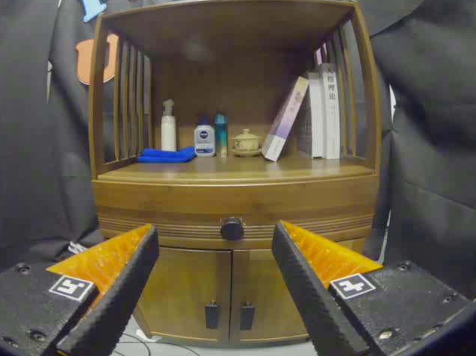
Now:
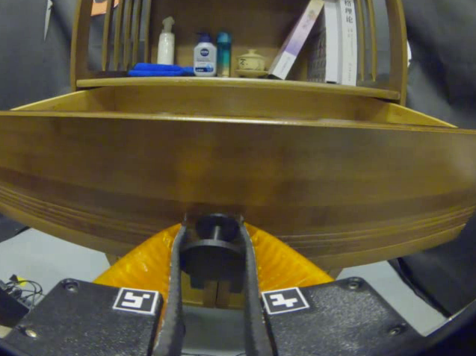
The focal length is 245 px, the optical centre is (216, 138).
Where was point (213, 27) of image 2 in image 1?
[209, 108]
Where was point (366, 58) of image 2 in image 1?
[347, 132]
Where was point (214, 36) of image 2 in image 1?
[211, 118]
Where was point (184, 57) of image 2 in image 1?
[185, 139]
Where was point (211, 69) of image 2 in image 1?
[211, 149]
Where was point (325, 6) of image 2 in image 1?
[310, 85]
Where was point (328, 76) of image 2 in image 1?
[314, 152]
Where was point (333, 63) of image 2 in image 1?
[319, 140]
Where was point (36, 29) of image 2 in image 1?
[38, 93]
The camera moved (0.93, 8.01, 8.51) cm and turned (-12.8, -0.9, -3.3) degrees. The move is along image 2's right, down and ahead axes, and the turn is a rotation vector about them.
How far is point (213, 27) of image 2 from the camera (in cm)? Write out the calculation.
Same point in image 1: (209, 108)
Lens distortion: too large to triangulate
Estimated depth ≈ 62.8 cm
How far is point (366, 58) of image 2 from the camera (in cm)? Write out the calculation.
Same point in image 1: (347, 132)
Lens distortion: too large to triangulate
Estimated depth ≈ 41.9 cm
